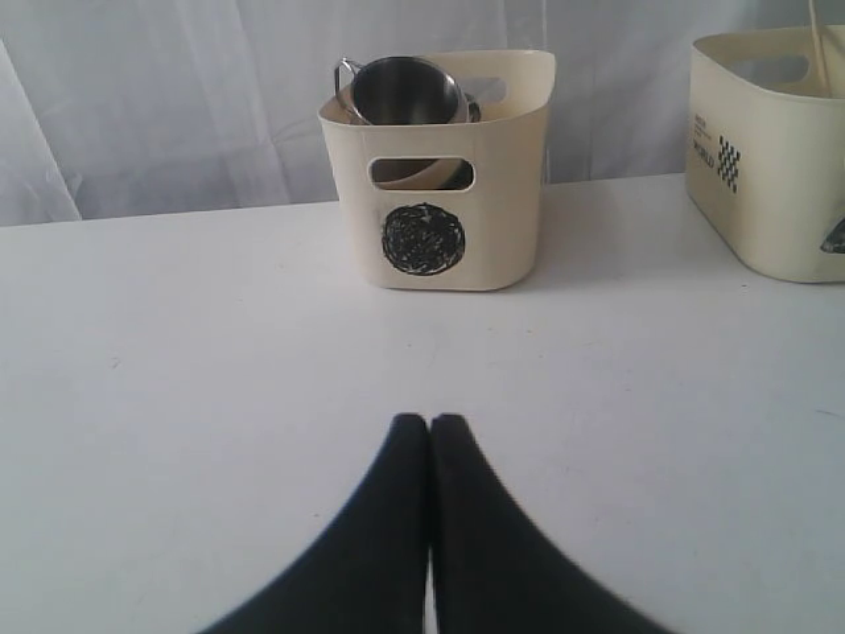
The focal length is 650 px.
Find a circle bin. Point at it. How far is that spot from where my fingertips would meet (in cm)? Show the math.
Where the fingertips would meet: at (429, 461), depth ≈ 12.0 cm
Circle bin: at (468, 238), depth ≈ 49.2 cm
Forward = object depth - fingertip depth = 49.2 - 12.0 = 37.2 cm
Right of the fingertips ≈ 3.5 cm
Down from the fingertips ≈ -6.9 cm
Distance = √(forward² + right² + down²) = √(37.2² + 3.5² + (-6.9)²) = 38.0 cm
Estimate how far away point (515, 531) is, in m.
0.079
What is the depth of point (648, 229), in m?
0.599
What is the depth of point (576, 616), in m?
0.061
